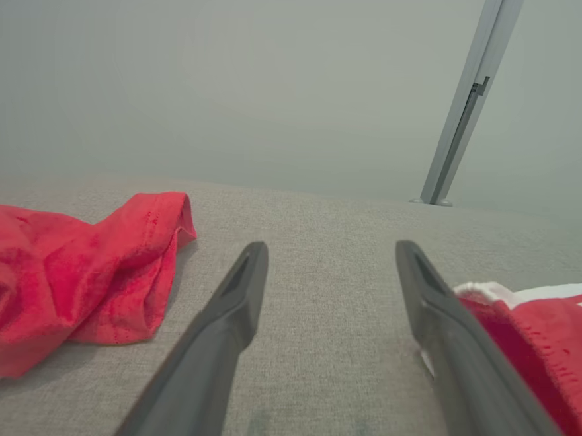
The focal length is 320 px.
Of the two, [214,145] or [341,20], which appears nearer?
[341,20]

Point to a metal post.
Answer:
(471, 95)

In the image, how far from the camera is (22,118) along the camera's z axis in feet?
2.063

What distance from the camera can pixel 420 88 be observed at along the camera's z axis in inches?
22.83

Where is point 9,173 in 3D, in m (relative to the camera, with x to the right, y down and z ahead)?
(-0.536, -0.085, 0.684)

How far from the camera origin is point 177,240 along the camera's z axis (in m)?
0.237

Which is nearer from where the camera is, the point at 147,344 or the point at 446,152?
the point at 147,344

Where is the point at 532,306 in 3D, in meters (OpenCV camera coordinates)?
(0.176, 0.065, 0.210)

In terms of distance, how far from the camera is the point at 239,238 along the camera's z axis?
0.276m

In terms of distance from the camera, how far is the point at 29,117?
62.8 centimetres

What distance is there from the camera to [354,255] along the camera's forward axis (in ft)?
0.872

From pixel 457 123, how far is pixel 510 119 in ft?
0.384

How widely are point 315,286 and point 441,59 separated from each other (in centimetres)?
52.9

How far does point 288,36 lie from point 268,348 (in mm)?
522

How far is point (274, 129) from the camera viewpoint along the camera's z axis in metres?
0.627

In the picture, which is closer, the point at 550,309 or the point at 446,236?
the point at 550,309

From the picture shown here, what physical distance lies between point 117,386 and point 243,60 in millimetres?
534

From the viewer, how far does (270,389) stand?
6.42 inches
